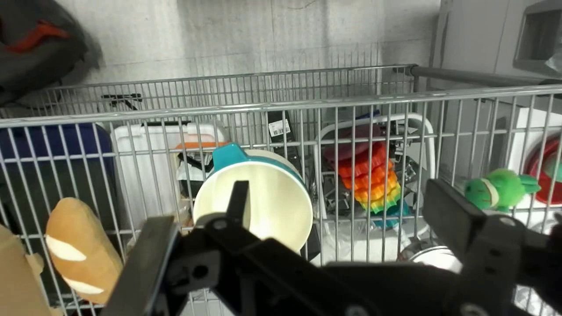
**Which is more close to camera, point (412,121) or point (207,51)? Reply in plain English.**
It's point (412,121).

**Which is more close to camera, point (227,67) or point (73,237)? Reply in plain English.**
It's point (73,237).

**Which is more close to camera, point (16,283) or point (123,33)? Reply in plain English.**
It's point (16,283).

**Work out how far point (95,256) is from the camera's viewpoint. Reply in plain English.**
Its depth is about 374 mm.

**Let me check the distance from point (207,51) to point (73,237). Reply in plain English.**
About 794 mm.

**Please compute the straight-line distance between point (227,67) and point (123,33). Reply in plain English.**
Around 339 mm.

